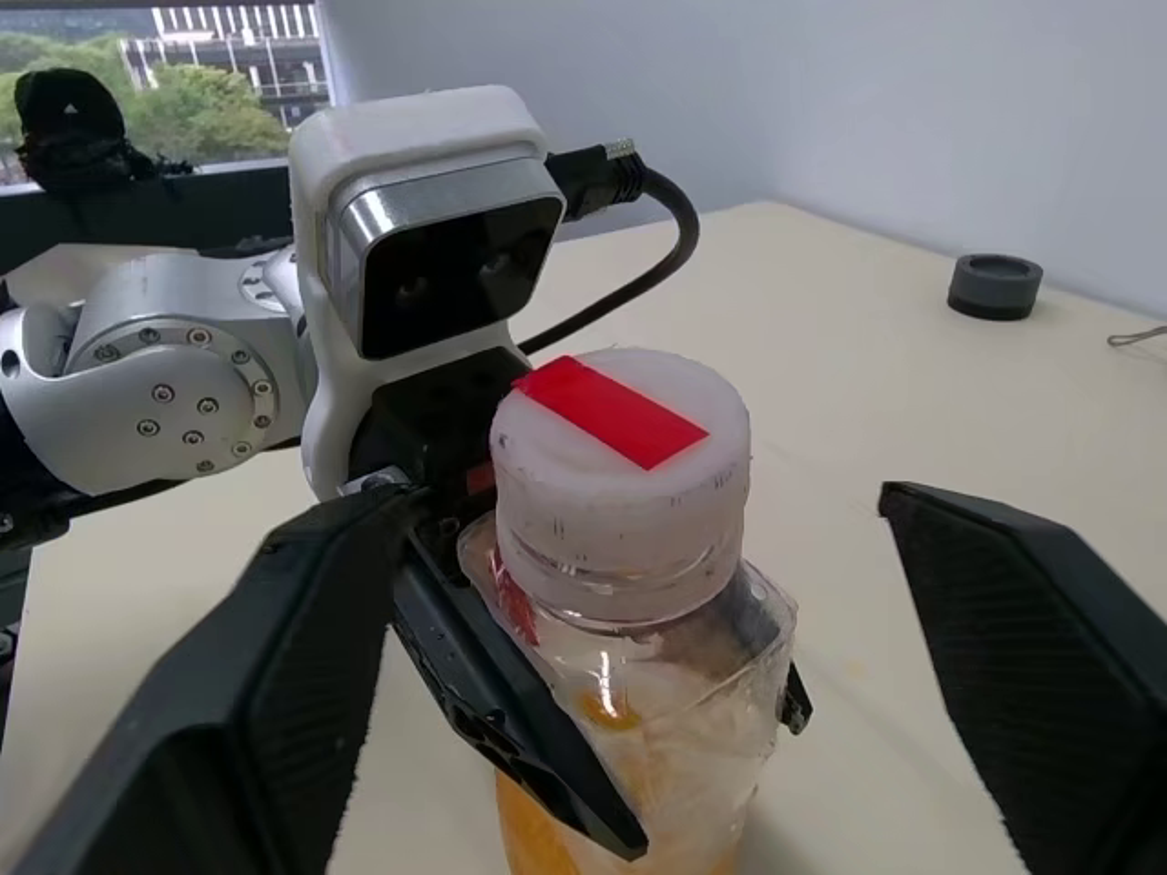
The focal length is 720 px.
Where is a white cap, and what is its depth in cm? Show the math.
Location: (622, 449)
Opposite edges: (498, 486), (748, 486)
Apparent span = 748 - 498 = 250 px
Actual span: about 3.7 cm
Distance from the camera = focal length * actual span / apparent span = 720 * 3.7 / 250 = 10.7 cm
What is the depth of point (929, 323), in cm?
57.8
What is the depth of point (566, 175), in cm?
15.4
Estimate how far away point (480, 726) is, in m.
0.119
